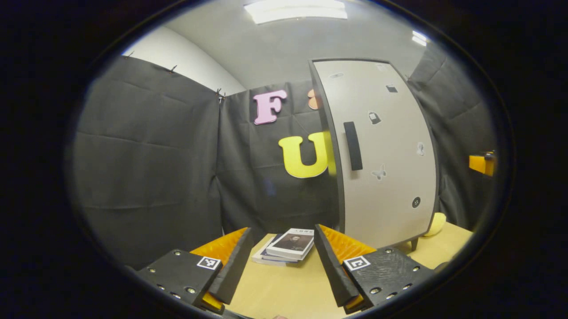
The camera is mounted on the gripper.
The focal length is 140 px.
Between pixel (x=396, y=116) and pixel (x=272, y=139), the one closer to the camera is pixel (x=396, y=116).
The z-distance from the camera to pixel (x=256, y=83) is 288 centimeters.
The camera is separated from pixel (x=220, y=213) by 97 centimeters.
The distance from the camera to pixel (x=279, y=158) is 102 centimeters.
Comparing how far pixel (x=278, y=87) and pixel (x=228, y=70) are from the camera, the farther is pixel (x=228, y=70).
